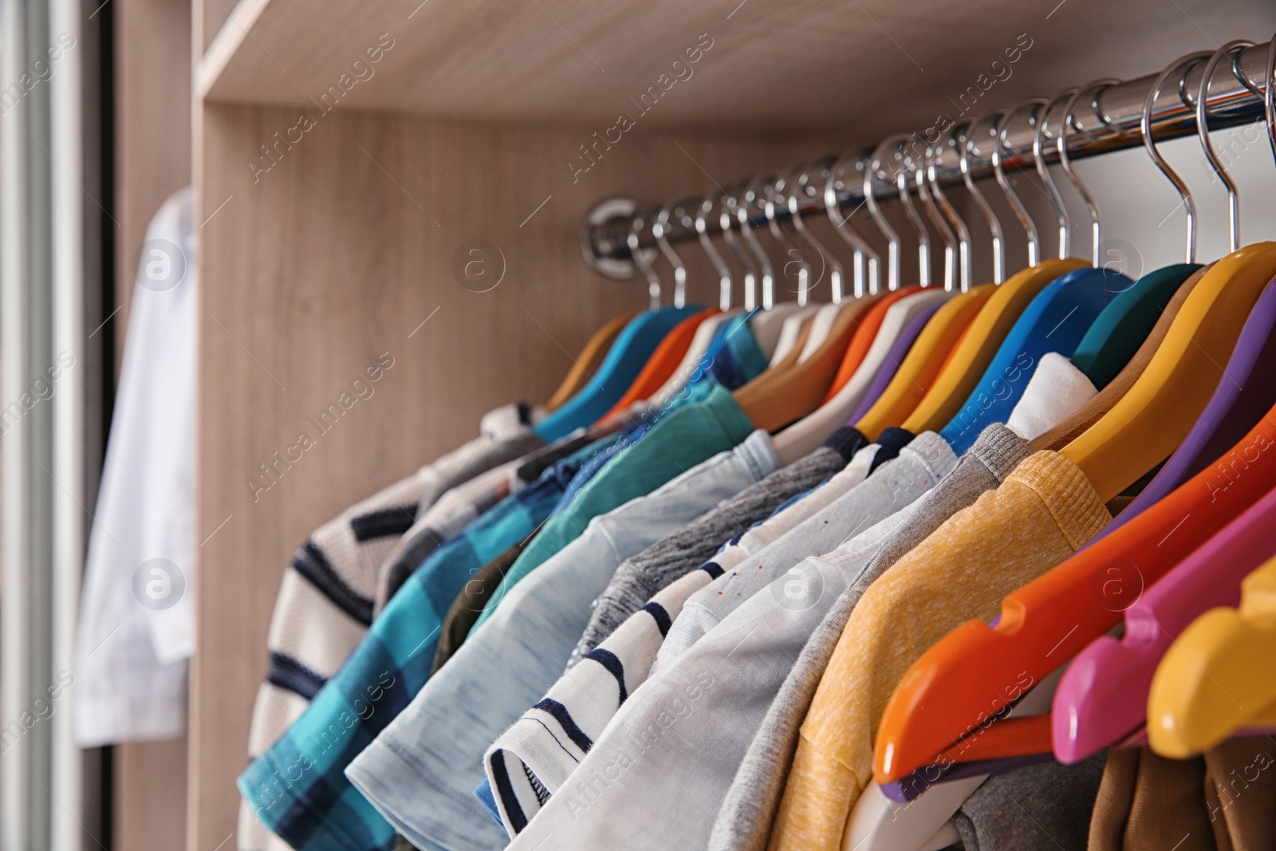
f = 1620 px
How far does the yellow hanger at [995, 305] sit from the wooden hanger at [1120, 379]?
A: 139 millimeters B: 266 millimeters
A
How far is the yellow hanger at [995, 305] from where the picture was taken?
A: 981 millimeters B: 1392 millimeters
A
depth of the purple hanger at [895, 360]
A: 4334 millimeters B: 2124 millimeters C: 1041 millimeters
C
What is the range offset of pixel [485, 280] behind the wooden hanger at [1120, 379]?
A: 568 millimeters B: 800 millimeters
A
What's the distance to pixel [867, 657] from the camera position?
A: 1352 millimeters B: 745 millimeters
B
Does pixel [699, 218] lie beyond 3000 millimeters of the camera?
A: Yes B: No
B
